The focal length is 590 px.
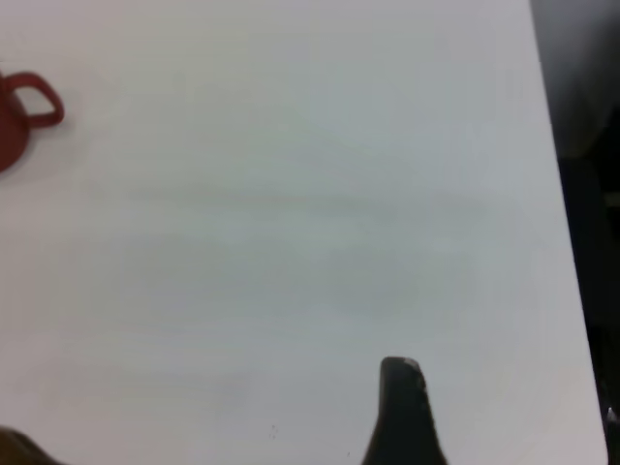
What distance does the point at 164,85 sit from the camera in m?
0.597

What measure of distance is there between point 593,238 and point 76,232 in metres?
0.627

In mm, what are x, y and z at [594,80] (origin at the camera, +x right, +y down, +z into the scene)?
(510, -277, 1048)

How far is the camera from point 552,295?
19.46 inches

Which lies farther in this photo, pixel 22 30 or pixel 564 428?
pixel 22 30

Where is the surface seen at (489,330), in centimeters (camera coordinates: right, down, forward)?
(15.0, 7.6, 48.0)

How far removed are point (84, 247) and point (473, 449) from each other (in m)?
0.356

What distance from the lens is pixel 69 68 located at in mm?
606

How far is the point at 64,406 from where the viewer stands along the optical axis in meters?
0.451

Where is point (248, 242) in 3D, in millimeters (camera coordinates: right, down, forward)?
(-49, 5, 516)

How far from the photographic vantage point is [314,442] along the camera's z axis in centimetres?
44.0

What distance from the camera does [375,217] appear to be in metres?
0.529

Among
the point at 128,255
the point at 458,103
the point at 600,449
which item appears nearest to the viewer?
the point at 600,449

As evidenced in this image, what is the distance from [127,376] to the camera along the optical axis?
1.515ft

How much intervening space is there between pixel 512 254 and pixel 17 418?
0.419 metres

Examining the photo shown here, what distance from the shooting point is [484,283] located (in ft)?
1.638

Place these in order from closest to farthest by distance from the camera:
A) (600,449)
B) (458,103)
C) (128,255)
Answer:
(600,449), (128,255), (458,103)

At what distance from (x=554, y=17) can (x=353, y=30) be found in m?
0.480

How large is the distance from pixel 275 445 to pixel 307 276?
138mm

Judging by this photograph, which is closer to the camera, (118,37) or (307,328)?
(307,328)

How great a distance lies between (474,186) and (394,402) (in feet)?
1.532

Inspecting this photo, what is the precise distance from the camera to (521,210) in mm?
532

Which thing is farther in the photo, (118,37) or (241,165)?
(118,37)
